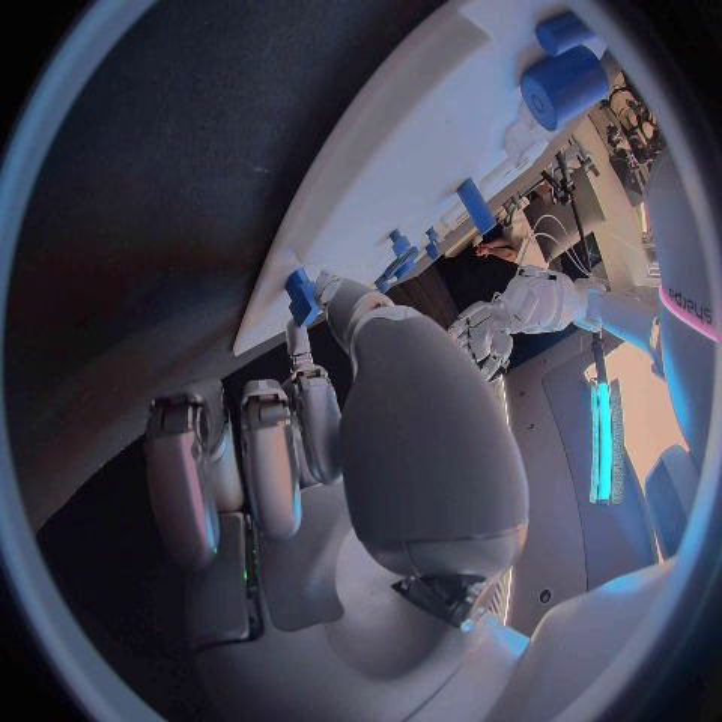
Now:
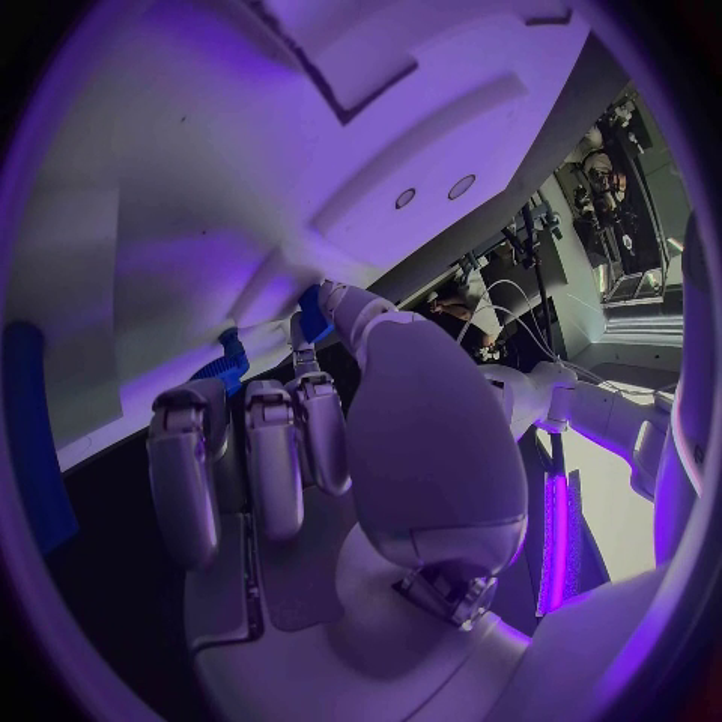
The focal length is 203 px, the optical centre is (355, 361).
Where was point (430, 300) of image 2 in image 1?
[476, 244]
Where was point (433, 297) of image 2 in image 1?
[479, 240]
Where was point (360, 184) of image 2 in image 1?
[496, 175]
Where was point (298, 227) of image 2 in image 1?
[477, 188]
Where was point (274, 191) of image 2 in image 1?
[482, 177]
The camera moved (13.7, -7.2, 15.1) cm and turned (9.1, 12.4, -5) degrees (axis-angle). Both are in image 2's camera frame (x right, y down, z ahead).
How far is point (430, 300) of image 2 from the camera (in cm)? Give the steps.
Same point in image 1: (476, 244)
Lens distortion: too large to triangulate
Depth by eye ≈ 198.1 cm
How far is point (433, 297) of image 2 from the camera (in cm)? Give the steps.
Same point in image 1: (479, 240)
Lens distortion: too large to triangulate
Depth by eye ≈ 192.1 cm
